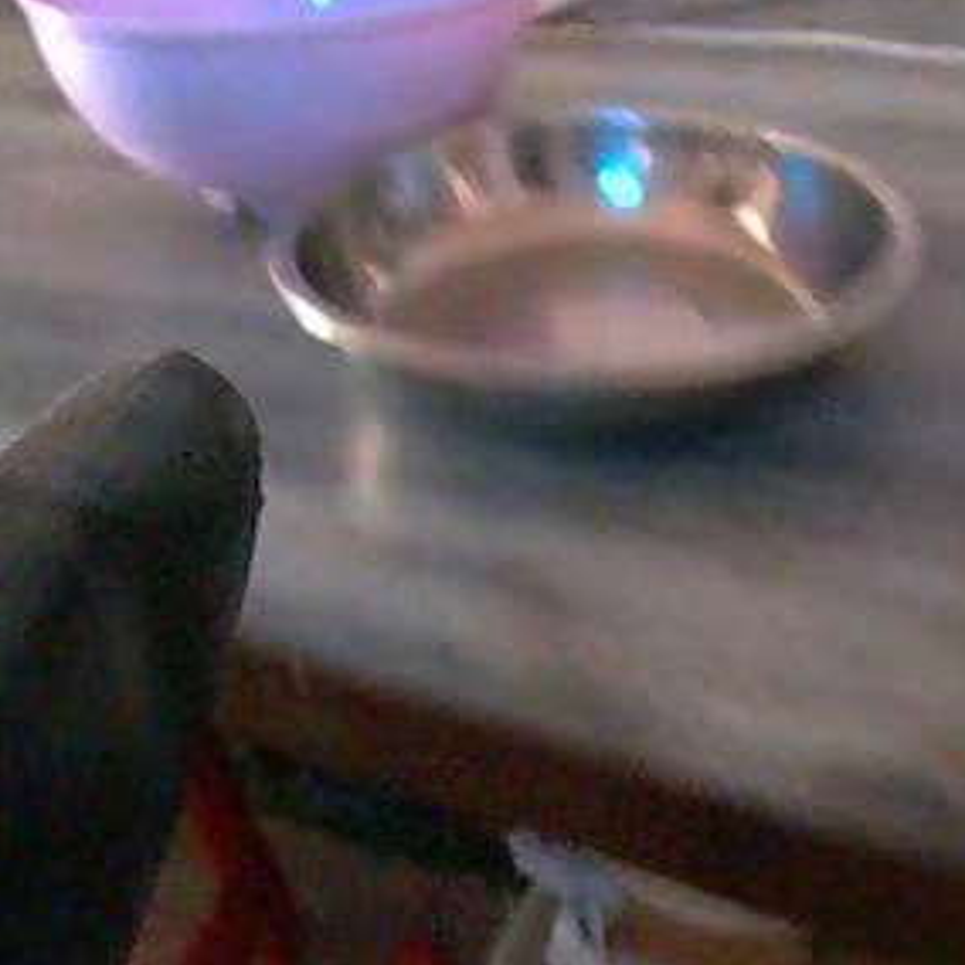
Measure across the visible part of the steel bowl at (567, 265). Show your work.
Physical span ≈ 14.1 cm
Edge pixels: (270, 265), (919, 265)
Apparent span = 919 − 270 = 649 px
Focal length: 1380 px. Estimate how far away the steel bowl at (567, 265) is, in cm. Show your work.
Distance from the camera = focal length × physical span / apparent span = 1380 × 14.1 / 649 = 30.0 cm
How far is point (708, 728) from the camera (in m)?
0.222
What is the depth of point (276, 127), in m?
0.340
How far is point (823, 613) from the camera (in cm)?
24.2
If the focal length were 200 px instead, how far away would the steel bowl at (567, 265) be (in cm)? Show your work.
Distance from the camera = focal length × physical span / apparent span = 200 × 14.1 / 649 = 4.3 cm
